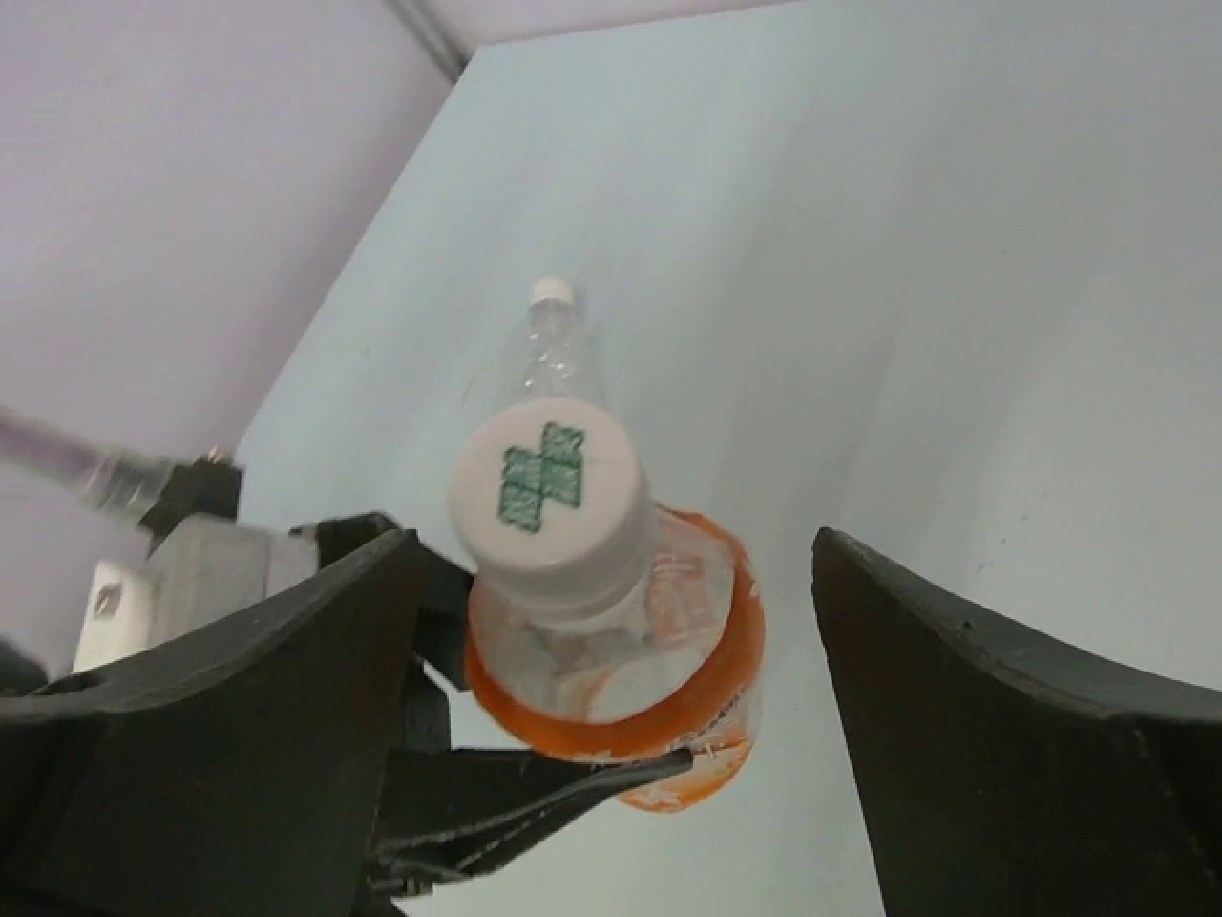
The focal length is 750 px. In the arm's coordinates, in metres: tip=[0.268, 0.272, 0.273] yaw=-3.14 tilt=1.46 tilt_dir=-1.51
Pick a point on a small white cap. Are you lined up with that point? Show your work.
Small white cap: at (548, 287)
Spot straight below the gripper: (613, 547)
Gap right in the picture ≈ -0.158 m
Gap up in the picture ≈ 0.315 m
Picture right, in the arm's axes = (cos(yaw), sin(yaw)) = (cos(-3.14), sin(-3.14)) = (-1.000, -0.002)
Picture up, in the arm's axes = (-sin(yaw), cos(yaw)) = (0.002, -1.000)
Move = gap right × picture right + gap up × picture up = -0.158 × (-1.000, -0.002) + 0.315 × (0.002, -1.000) = (0.159, -0.315) m
Goal = tip + move = (0.268, 0.272) + (0.159, -0.315) = (0.427, -0.043) m
Length of the move = √(0.159² + (-0.315)²) = 0.353 m
Lined up (within 0.02 m)? 0.353 ≥ 0.02, so no
